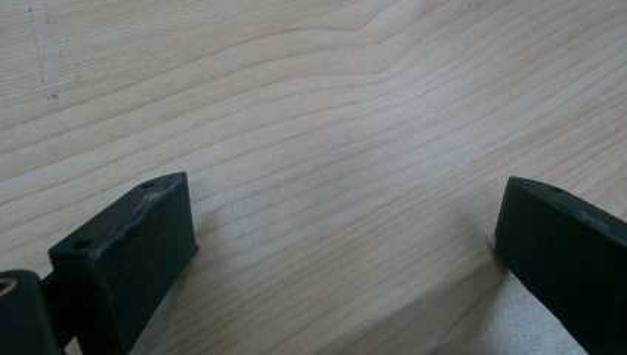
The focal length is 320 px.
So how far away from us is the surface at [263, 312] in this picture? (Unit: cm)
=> About 9.0 centimeters
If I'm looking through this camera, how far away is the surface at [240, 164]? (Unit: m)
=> About 0.109 meters
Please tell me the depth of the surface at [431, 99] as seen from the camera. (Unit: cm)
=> About 12.1 centimeters
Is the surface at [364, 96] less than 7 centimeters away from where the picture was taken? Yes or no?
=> No
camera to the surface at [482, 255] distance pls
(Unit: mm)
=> About 97 millimeters
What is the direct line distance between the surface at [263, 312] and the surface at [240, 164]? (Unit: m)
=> About 0.048 meters
